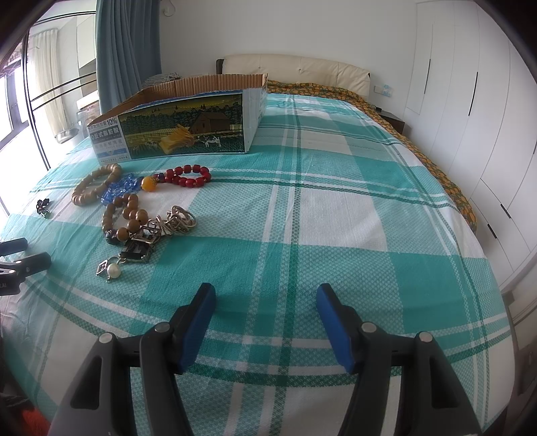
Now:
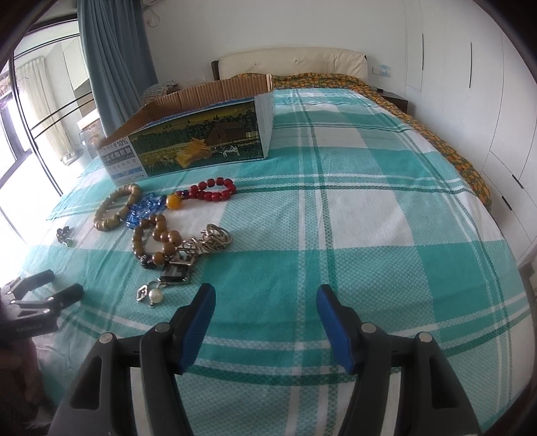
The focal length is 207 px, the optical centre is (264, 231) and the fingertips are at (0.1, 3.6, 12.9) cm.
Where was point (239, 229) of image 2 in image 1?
[206, 215]
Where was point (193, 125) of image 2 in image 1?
[180, 112]
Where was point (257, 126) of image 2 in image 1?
[242, 120]
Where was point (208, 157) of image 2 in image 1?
[190, 145]
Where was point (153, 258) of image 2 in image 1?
[117, 233]
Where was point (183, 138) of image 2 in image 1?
[169, 123]
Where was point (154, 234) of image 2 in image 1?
[124, 212]
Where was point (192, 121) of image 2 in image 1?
[180, 107]
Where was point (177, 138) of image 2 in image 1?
[164, 123]
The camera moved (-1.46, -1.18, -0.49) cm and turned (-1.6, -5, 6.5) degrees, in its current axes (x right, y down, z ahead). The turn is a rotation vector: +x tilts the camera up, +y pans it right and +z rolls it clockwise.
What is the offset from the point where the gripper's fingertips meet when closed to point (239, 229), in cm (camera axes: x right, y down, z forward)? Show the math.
Match in image 1: (206, 215)
Lens distortion: too large to triangulate
Depth by eye: about 18.1 cm
Right of the camera = (x - centre x) * depth / focal length = (239 - 264) * 18.1 / 207 = -2.2 cm
Down from the camera = (y - centre y) * depth / focal length = (229 - 231) * 18.1 / 207 = -0.2 cm
From the fingertips = (right, down, depth) - fingertips = (-2.2, -0.2, 18.1) - (0.1, 3.6, 12.9) = (-2.3, -3.8, 5.2) cm
Between the fingers? no
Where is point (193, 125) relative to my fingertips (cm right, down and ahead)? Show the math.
Match in image 1: (180, 112)
Lens distortion: too large to triangulate
Depth by eye: about 21.7 cm
Right of the camera: about -8.7 cm
Down from the camera: about -13.0 cm
From the fingertips = (right, down, depth) - fingertips = (-8.7, -13.0, 21.7) - (0.1, 3.6, 12.9) = (-8.8, -16.6, 8.8) cm
Between the fingers? no
